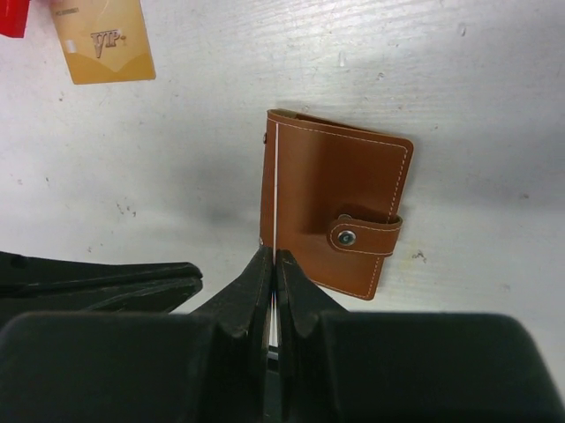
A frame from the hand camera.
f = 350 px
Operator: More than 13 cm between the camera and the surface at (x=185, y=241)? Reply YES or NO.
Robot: YES
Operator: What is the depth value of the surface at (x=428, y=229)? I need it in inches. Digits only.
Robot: 7.5
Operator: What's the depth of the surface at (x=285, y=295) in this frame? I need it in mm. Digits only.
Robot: 92
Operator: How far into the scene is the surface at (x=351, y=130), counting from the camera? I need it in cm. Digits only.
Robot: 17.3
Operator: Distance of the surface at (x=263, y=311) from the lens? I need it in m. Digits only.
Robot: 0.081
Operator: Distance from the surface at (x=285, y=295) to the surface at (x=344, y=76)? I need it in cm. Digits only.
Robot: 12.7
